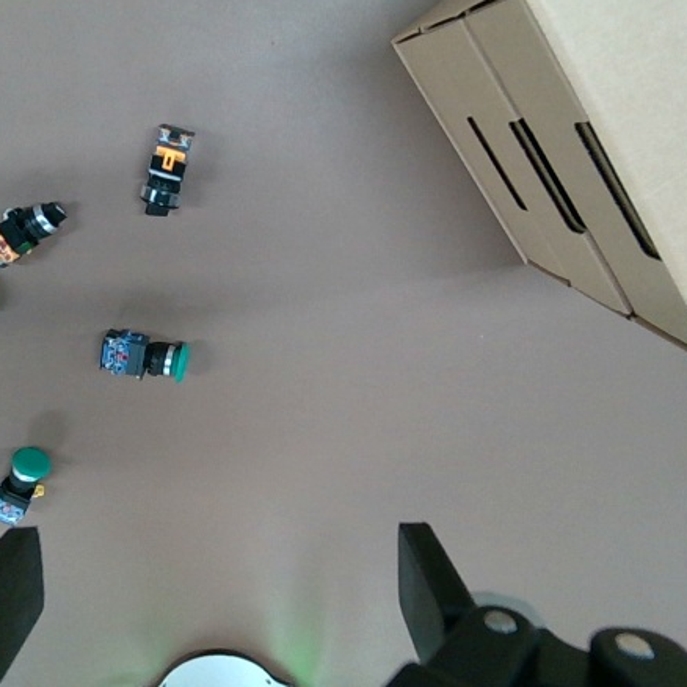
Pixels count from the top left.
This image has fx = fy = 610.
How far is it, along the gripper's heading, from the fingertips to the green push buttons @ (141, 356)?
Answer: Close to 399 millimeters.
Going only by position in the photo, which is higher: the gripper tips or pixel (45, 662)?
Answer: In the photo, the gripper tips appear higher than pixel (45, 662).
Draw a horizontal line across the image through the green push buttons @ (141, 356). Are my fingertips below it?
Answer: Yes.
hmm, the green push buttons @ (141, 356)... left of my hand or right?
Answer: Looks like left.
